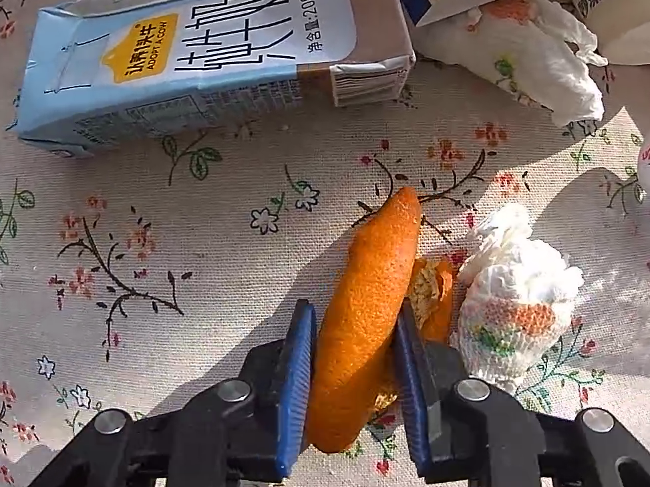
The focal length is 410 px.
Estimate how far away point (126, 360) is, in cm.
11.6
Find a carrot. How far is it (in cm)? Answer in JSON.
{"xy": [363, 311], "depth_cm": 10.3}
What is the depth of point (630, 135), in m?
0.137
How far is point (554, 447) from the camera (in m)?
0.064
